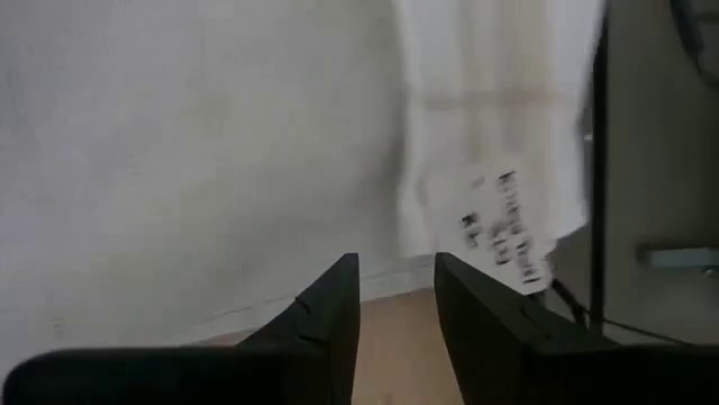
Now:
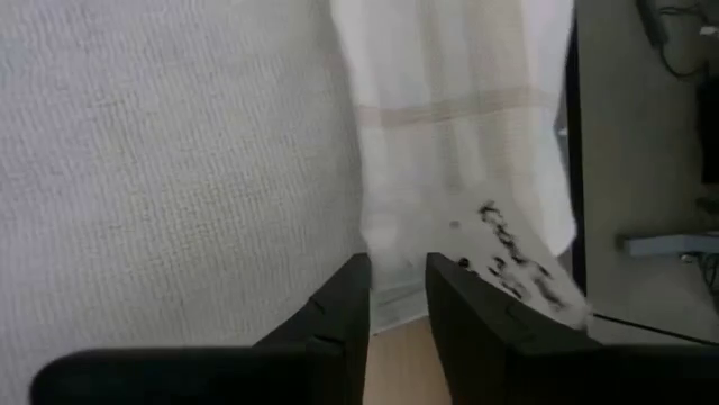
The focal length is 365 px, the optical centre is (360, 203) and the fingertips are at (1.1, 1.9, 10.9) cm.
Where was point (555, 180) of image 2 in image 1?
[569, 172]
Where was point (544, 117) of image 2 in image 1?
[563, 117]
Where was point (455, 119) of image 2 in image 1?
[485, 111]
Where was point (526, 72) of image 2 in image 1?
[548, 73]
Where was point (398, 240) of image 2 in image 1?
[426, 214]
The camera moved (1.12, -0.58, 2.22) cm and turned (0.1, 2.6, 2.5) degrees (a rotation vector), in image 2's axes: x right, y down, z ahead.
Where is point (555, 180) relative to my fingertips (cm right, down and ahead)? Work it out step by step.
In image 1: (569, 172)
Lens distortion: small, but the parallax is too slight for a reliable depth
Estimated depth ≈ 13.8 cm
Right of the camera = (x - centre x) × depth / focal length = (555 - 360) × 13.8 / 365 = 7.4 cm
Down from the camera = (y - centre y) × depth / focal length = (180 - 203) × 13.8 / 365 = -0.9 cm
From the fingertips = (right, down, depth) - fingertips = (7.4, -0.9, 13.8) - (1.1, 1.9, 10.9) = (6.3, -2.8, 2.9) cm
Between the fingers? no
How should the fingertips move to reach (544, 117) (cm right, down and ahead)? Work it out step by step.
In image 1: (563, 117)
Lens distortion: small
With the camera's turn undone = (563, 117) rotated by (-0.1, -2.6, -2.5) degrees = (538, 111)
Parallax in x = 538 - 544 = -6 px, too small to triangulate
Estimated depth ≈ 13.3 cm
Right of the camera = (x - centre x) × depth / focal length = (544 - 360) × 13.3 / 365 = 6.7 cm
Down from the camera = (y - centre y) × depth / focal length = (117 - 203) × 13.3 / 365 = -3.1 cm
From the fingertips = (right, down, depth) - fingertips = (6.7, -3.1, 13.3) - (1.1, 1.9, 10.9) = (5.6, -5.0, 2.4) cm
Between the fingers? no
